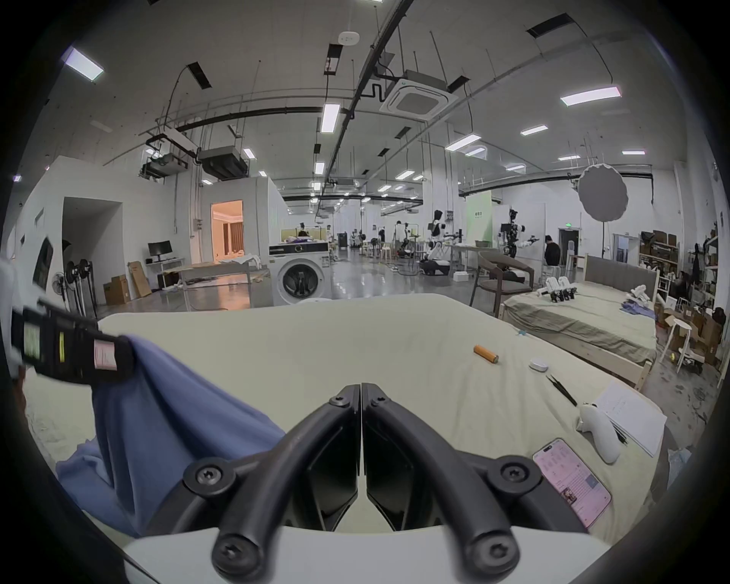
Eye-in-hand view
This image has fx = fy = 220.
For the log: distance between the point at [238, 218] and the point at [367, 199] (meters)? 4.745 meters.
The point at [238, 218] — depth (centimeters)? 604.8 centimeters.
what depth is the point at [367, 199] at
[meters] 7.839 meters.
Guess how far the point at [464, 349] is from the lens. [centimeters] 51.9 centimeters.
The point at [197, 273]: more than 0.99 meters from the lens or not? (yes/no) Yes.
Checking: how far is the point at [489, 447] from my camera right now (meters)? 0.230 meters.
